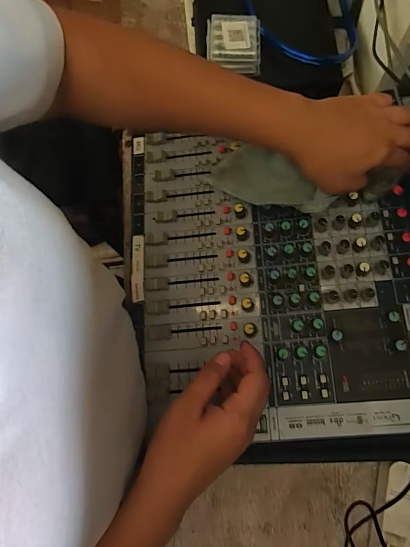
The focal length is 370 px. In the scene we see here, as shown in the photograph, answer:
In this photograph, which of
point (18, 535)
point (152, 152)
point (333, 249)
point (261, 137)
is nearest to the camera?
point (18, 535)

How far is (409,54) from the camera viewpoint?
1.256ft

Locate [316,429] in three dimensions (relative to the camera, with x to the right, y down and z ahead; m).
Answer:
(0.103, 0.136, 0.329)

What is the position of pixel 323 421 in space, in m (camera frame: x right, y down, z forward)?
(0.110, 0.129, 0.329)

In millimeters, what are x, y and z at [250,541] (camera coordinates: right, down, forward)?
(49, 254, 368)

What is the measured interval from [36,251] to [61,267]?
0.02 metres

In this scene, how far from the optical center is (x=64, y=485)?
17.9 cm

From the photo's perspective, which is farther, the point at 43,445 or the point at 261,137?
the point at 261,137

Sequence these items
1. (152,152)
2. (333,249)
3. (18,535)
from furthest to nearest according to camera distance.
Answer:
(152,152), (333,249), (18,535)

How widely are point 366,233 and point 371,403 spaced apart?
0.528 ft

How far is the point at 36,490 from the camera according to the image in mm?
168

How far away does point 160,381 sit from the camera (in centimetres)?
36.1

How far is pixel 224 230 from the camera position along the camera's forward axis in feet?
1.28

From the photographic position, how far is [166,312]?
1.252 feet

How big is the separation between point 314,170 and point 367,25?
11.98 inches

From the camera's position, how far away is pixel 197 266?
0.39 metres

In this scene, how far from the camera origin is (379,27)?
0.37 metres

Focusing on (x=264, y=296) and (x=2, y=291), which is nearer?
(x=2, y=291)

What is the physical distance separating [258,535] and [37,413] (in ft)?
0.98

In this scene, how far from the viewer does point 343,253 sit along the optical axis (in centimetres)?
35.8

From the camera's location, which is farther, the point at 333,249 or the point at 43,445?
the point at 333,249

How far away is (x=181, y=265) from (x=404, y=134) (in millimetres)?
246

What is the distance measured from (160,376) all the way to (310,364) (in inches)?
5.57
